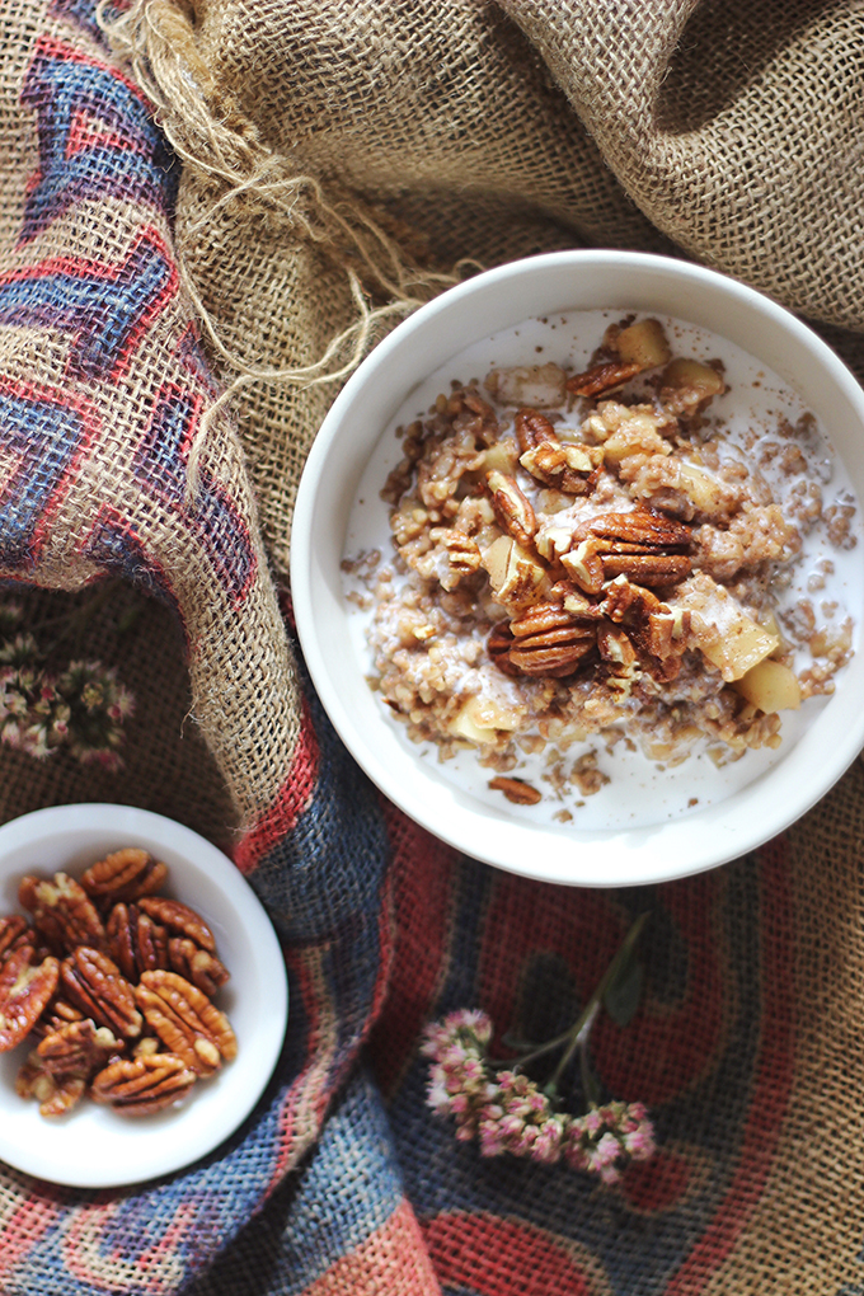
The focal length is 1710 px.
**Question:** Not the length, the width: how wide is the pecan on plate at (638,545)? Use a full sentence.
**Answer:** In reality, the pecan on plate at (638,545) is 17 mm wide.

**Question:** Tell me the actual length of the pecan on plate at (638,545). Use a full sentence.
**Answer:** The length of the pecan on plate at (638,545) is about 29 mm.

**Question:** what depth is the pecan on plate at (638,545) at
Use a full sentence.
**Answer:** The camera is separated from the pecan on plate at (638,545) by 416 mm.

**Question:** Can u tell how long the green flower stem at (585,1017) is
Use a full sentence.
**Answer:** Measured along its longest side, the green flower stem at (585,1017) is about 60 mm.

